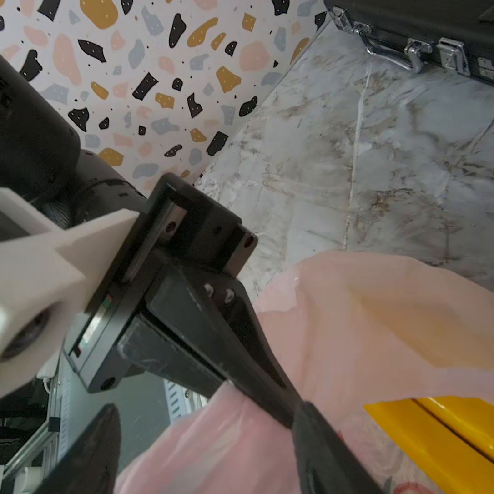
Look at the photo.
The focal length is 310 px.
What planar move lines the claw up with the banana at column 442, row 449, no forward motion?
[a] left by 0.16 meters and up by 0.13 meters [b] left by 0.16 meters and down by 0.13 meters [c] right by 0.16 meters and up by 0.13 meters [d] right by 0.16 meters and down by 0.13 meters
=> [d]
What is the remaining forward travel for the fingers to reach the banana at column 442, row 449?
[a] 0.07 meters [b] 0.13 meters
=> [a]
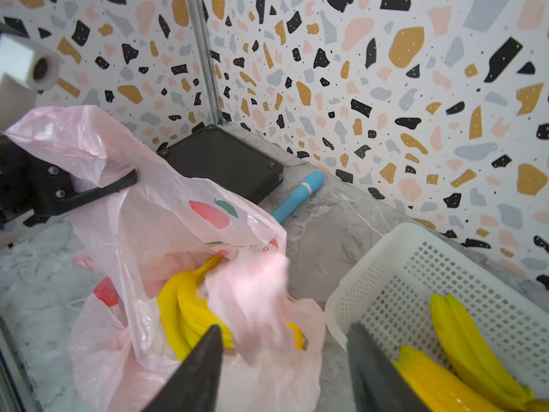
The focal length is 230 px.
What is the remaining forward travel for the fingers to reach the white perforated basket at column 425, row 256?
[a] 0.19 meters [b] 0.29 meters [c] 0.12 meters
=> [b]
